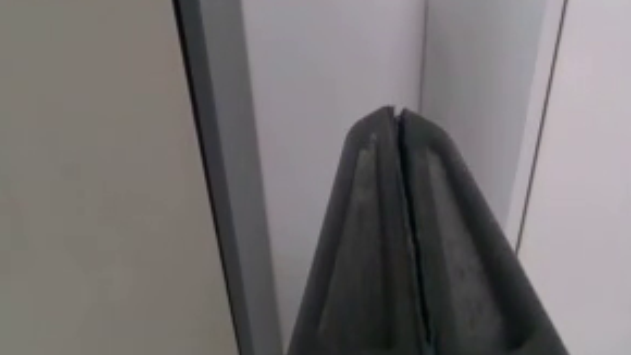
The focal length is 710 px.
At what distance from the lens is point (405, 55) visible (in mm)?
682

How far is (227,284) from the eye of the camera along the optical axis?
0.48m

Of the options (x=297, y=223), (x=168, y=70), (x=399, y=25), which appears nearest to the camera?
(x=168, y=70)

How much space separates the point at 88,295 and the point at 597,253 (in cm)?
34.2

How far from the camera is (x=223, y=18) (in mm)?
454

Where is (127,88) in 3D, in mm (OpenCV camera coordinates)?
(-98, -47, 371)

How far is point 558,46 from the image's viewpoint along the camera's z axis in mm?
365

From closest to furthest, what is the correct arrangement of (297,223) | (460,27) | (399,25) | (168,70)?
(168,70) → (460,27) → (399,25) → (297,223)

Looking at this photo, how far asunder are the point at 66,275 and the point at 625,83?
0.36m

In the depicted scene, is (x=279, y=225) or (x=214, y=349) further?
(x=279, y=225)

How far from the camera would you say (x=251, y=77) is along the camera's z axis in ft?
2.27

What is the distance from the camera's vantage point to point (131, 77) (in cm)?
36.7

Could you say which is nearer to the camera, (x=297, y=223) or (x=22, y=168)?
(x=22, y=168)

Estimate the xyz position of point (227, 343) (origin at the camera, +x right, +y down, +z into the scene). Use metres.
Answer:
(-0.063, 0.120, 0.520)

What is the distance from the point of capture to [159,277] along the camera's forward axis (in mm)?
468

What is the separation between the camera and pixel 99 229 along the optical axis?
0.43m

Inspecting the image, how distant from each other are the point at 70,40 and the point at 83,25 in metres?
0.01

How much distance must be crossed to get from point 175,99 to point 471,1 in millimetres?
228

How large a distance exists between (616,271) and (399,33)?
30.1 cm

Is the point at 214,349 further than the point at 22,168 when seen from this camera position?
Yes

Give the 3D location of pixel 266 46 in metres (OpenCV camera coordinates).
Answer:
(-0.045, -0.124, 0.669)

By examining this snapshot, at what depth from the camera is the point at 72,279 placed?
461 mm

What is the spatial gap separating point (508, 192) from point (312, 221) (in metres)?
0.41
